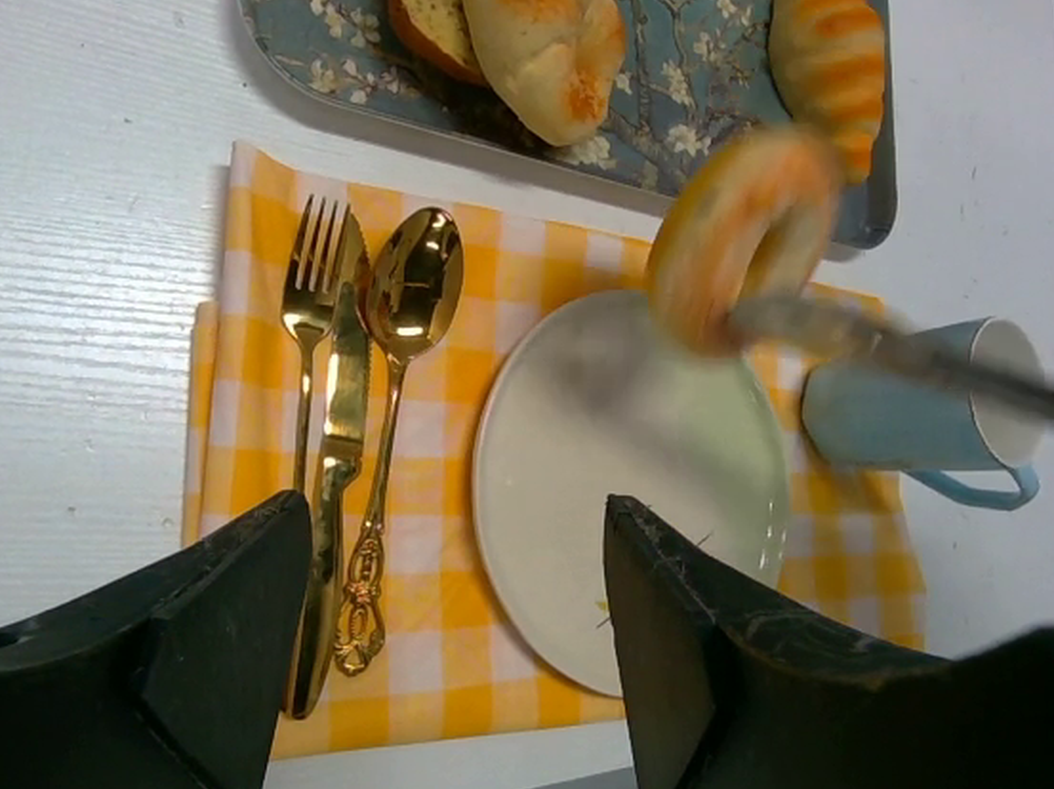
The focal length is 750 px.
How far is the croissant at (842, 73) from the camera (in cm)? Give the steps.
Real span ≈ 7.0 cm
Edges: (772, 73), (885, 73)
Span in the image = 885 - 772 = 113 px
Depth = focal length × real span / span in the image = 750 × 7.0 / 113 = 46.5 cm
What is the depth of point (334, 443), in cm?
32.3
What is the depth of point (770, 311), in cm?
29.1
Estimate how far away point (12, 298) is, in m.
0.275
